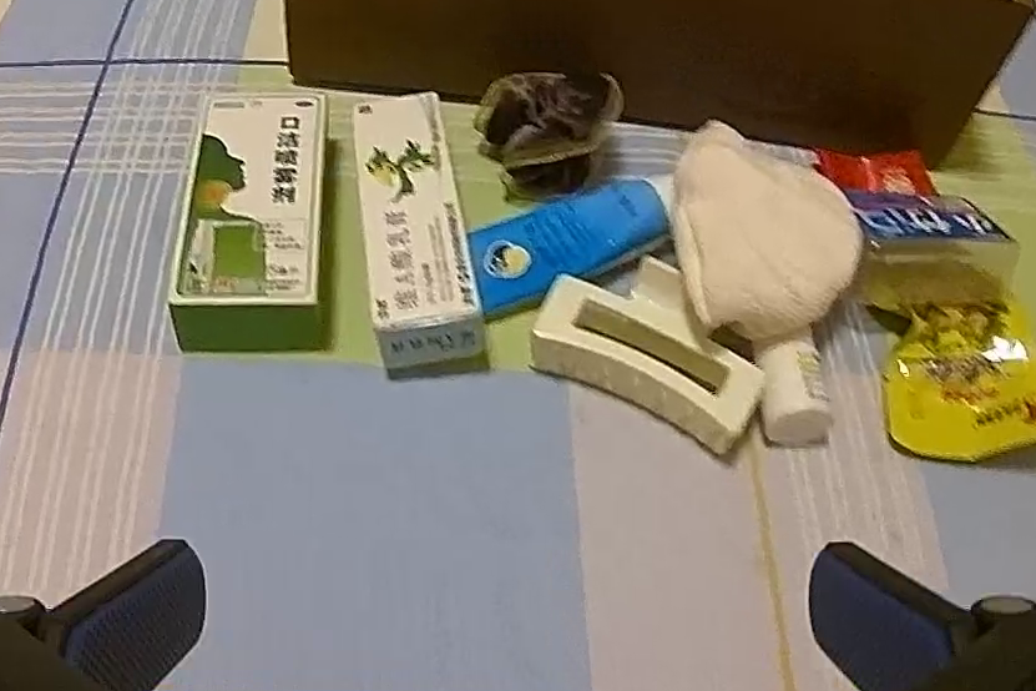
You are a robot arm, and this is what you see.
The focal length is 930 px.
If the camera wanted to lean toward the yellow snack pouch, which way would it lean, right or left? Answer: Right
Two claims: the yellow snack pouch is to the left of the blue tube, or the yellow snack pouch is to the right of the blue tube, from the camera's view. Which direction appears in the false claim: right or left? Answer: Left
